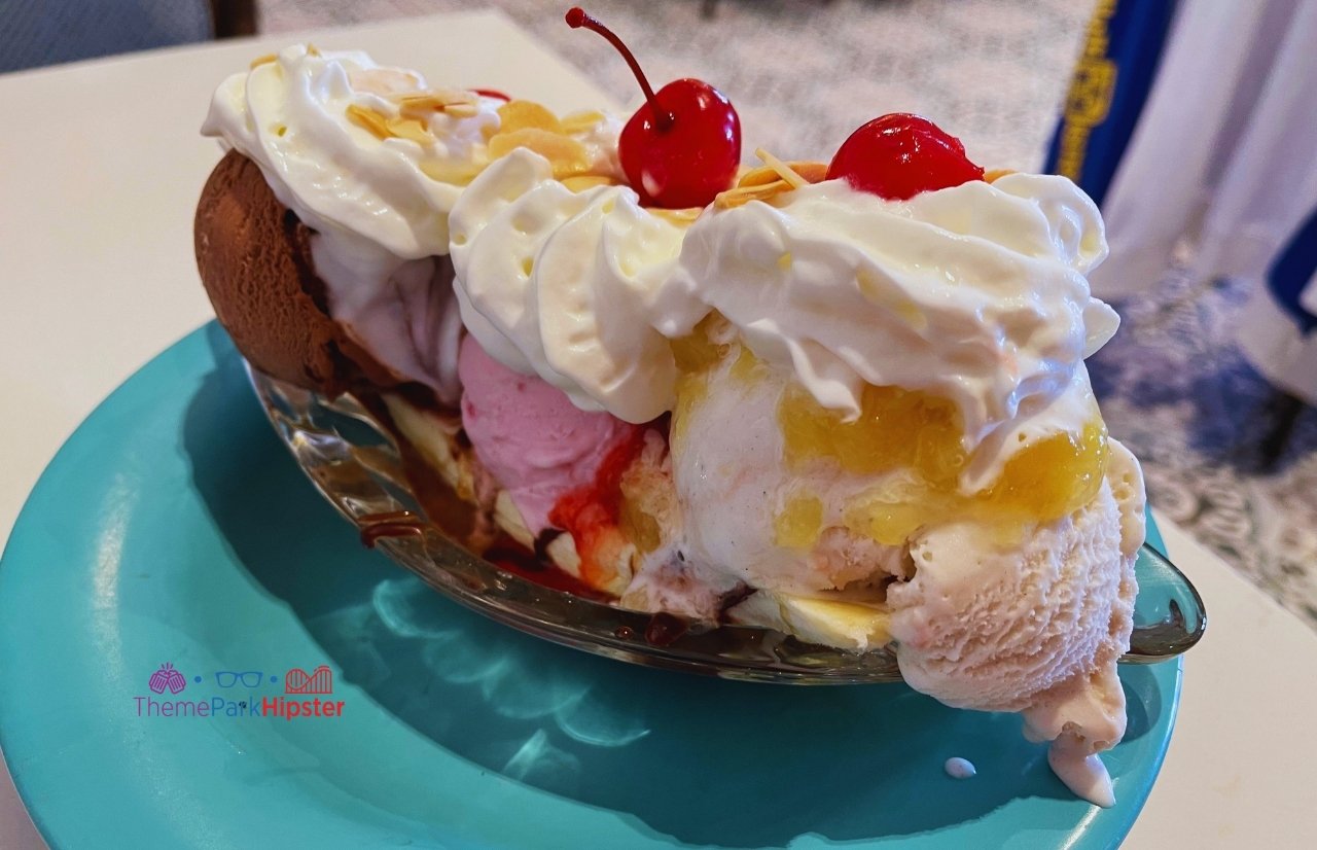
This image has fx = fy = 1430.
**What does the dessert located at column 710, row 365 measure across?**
4.1 inches.

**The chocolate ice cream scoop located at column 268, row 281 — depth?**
13.1 inches.

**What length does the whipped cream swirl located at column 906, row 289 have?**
3.1 inches.

